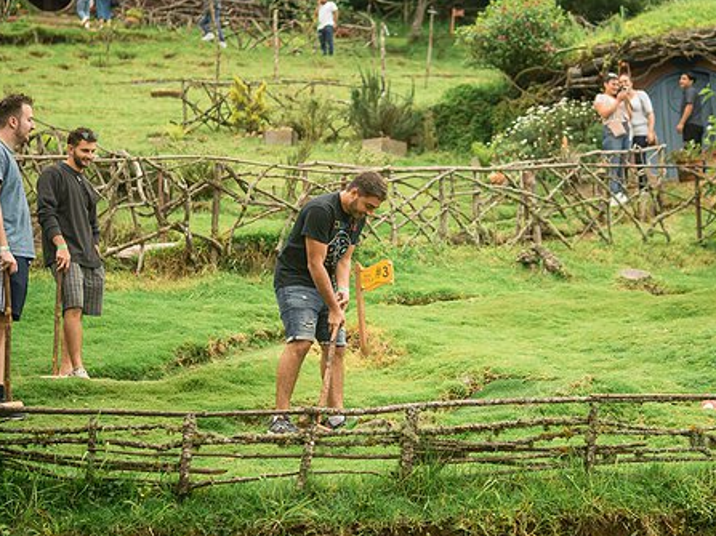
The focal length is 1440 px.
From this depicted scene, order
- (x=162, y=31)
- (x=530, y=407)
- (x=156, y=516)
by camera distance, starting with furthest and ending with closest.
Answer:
1. (x=162, y=31)
2. (x=530, y=407)
3. (x=156, y=516)

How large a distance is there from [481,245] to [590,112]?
480 centimetres

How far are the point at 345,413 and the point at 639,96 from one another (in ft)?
33.5

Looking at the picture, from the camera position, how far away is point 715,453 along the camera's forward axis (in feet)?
27.2

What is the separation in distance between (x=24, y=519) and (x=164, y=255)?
21.0 feet

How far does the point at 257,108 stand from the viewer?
21.0 meters

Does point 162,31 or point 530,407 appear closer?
point 530,407

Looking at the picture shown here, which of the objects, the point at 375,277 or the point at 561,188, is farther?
the point at 561,188

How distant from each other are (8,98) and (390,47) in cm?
2316

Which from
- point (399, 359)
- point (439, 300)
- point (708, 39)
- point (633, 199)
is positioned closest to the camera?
point (399, 359)

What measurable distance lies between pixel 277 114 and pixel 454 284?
8676mm

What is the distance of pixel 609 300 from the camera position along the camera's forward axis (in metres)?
12.8

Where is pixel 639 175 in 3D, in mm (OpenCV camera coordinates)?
(3171, -1044, 16065)

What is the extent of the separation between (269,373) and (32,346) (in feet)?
6.01

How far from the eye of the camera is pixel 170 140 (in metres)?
19.8

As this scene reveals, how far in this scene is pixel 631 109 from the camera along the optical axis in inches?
661

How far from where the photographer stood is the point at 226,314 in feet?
39.4

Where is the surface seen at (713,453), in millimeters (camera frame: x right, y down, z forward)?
(2062, 1078, 8306)

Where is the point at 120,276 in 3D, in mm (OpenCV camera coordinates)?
(-2153, 72, 13168)

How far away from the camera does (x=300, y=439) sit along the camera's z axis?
7.69m

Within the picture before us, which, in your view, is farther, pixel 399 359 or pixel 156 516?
pixel 399 359

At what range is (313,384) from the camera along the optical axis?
10.1 metres

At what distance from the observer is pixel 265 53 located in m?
28.7
